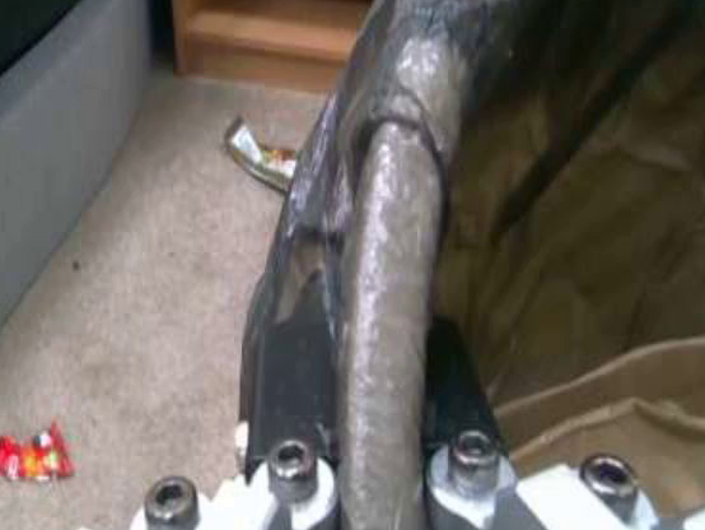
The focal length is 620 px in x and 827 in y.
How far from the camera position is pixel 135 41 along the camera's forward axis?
101.4cm

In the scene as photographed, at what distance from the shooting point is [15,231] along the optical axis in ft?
2.338

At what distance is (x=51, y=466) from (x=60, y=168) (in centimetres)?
34.2

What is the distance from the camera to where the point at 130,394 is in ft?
2.210

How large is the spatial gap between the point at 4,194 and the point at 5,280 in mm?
80

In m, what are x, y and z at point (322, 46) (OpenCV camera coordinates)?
(-0.059, -0.303, 1.153)

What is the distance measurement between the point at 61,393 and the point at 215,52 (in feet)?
2.158

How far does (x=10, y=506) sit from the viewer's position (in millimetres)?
560

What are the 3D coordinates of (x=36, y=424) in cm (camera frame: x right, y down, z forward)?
(-33.6, 12.6, 62.7)

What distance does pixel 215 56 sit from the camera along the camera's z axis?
1174 millimetres

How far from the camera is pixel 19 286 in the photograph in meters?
0.734

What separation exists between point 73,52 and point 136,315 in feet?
0.928

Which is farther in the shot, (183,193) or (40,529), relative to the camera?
(183,193)

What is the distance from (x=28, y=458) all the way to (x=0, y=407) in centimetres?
8.0

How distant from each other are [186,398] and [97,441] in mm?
102

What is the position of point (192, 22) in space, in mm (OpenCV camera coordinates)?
(-306, -347, 1167)

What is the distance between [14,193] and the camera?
70.4 centimetres

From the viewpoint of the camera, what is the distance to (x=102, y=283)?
785mm

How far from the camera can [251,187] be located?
3.177 ft
